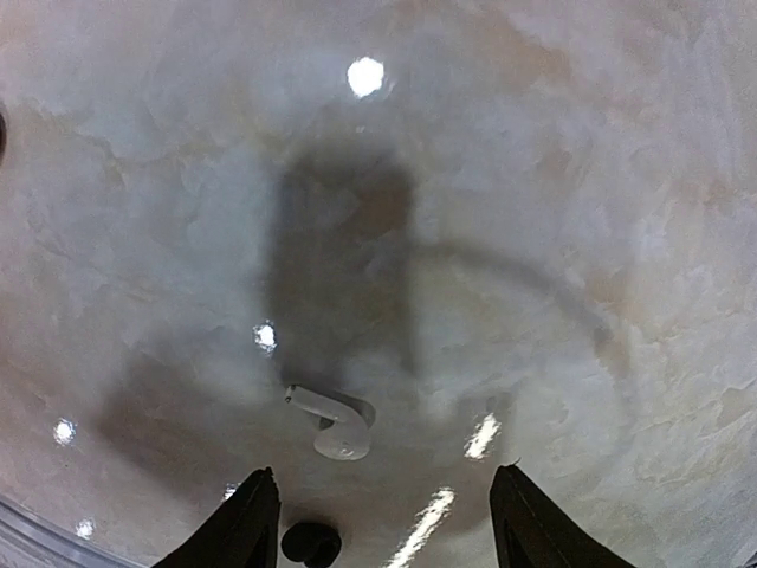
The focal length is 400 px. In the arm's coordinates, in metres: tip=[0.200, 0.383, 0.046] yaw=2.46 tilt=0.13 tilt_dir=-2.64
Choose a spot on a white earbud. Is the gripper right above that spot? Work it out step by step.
White earbud: pixel (345, 440)
Spot straight below the gripper: (377, 409)
Offset right in the picture ≈ -0.012 m
Offset up in the picture ≈ -0.012 m
Picture right, in the arm's axes = (cos(yaw), sin(yaw)) = (cos(2.46), sin(2.46)) = (-0.777, 0.630)
Picture up, in the arm's axes = (-sin(yaw), cos(yaw)) = (-0.630, -0.777)
Move = offset right × picture right + offset up × picture up = -0.012 × (-0.777, 0.630) + (-0.012) × (-0.630, -0.777) = (0.017, 0.002) m
Target = tip + move = (0.200, 0.383) + (0.017, 0.002) = (0.217, 0.385) m
Length of the move = √(0.017² + 0.002²) = 0.017 m
Lined up (within 0.02 m)? 0.017 < 0.02, so yes
